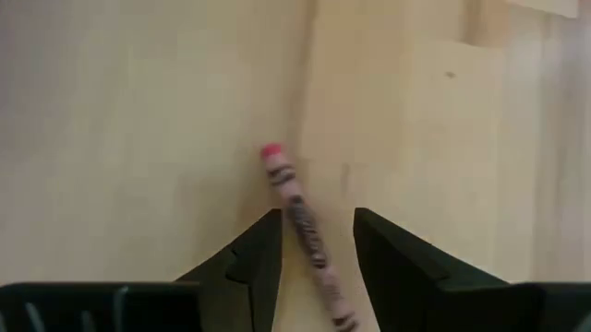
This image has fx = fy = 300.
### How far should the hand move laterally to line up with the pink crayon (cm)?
Something like 1.7 centimetres to the left.

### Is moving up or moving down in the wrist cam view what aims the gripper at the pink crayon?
Up, in its own frame.

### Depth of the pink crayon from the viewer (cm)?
Looks like 12.1 centimetres.

